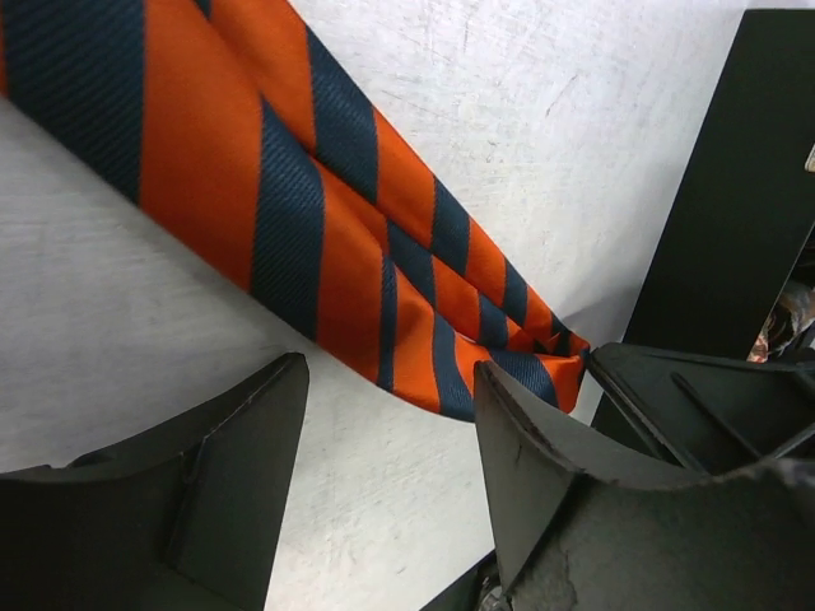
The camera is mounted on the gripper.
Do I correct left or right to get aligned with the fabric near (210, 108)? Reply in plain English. The side of the gripper that the fabric near (210, 108) is on is the left.
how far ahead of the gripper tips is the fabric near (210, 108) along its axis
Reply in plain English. Along the gripper's pointing direction, the fabric near (210, 108) lies ahead of the fingertips by 0.3 inches.
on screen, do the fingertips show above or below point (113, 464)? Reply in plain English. The fingertips appear above point (113, 464) in the image.
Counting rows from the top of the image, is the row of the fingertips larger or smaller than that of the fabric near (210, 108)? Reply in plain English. The row number is larger for the fingertips.
